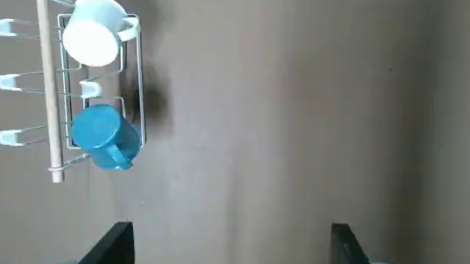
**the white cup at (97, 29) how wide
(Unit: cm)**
I'd put it at 7.1cm.

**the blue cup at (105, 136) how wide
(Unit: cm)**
I'd put it at 6.2cm.

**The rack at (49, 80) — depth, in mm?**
Around 403mm.

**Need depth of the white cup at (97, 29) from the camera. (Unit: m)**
It's about 0.405m away.

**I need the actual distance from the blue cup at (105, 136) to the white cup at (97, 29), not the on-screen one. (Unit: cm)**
I'd say 13.3cm.

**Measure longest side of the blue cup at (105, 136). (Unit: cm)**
It's 9.2cm long.

